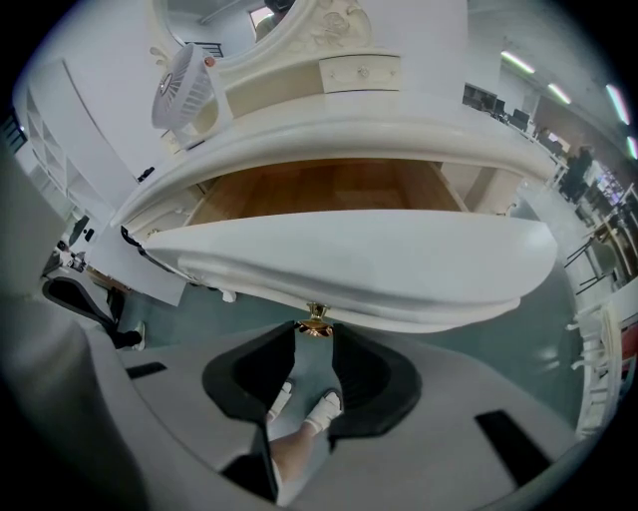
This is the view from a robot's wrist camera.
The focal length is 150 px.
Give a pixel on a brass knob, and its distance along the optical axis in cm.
(315, 319), 11.0 centimeters
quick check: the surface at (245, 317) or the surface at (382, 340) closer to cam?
Closer: the surface at (382, 340)
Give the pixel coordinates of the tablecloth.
I don't see the tablecloth anywhere in the frame.
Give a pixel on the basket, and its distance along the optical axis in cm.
I can't find the basket in this picture.
